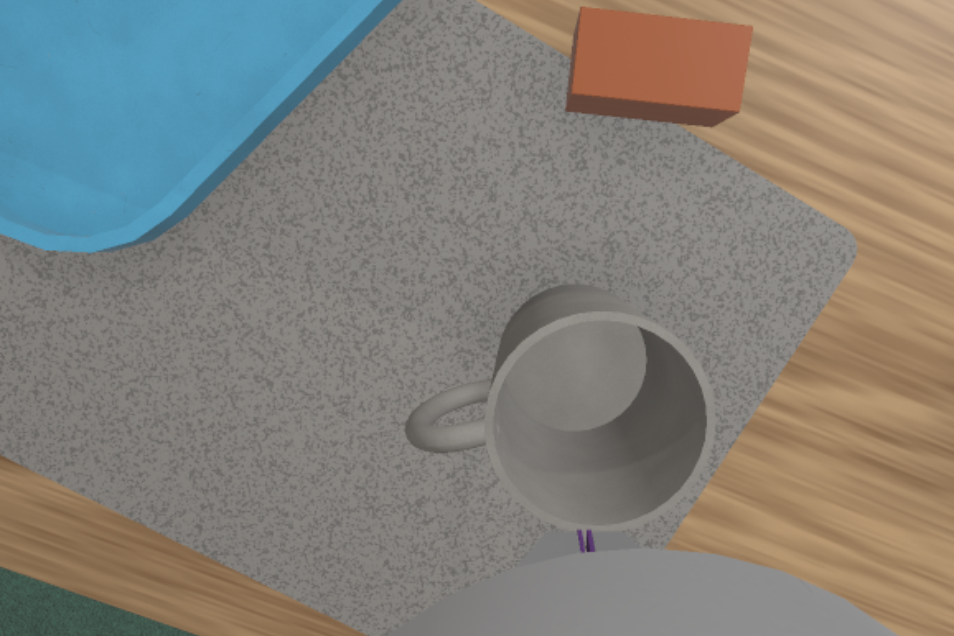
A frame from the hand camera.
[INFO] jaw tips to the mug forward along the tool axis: 17.3 centimeters
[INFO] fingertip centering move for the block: right: 3.7 centimeters, up: 13.8 centimeters
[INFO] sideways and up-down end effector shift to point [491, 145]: left: 3.3 centimeters, up: 11.3 centimeters
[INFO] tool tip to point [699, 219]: 20.4 centimeters
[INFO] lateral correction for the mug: right: 1.2 centimeters
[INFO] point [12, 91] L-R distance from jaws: left: 25.3 centimeters
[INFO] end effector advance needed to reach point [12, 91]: 16.4 centimeters
